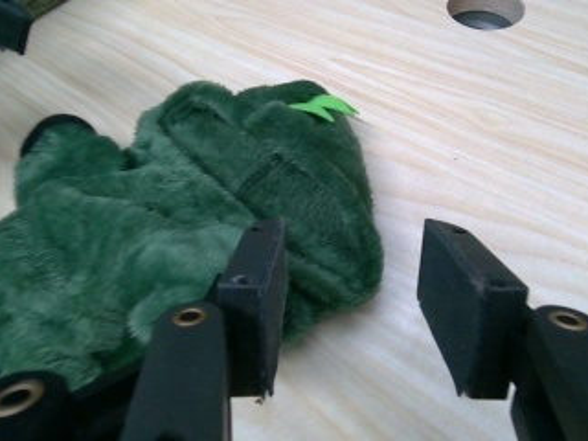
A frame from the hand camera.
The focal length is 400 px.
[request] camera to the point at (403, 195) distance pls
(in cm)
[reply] about 19.7 cm
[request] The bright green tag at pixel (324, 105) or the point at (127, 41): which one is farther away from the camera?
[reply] the point at (127, 41)
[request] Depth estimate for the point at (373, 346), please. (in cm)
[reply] about 16.3 cm
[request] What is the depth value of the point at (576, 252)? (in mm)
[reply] about 170 mm
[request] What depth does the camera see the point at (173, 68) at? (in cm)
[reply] about 26.9 cm
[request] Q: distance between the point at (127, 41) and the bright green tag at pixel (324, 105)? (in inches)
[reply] about 7.2 in
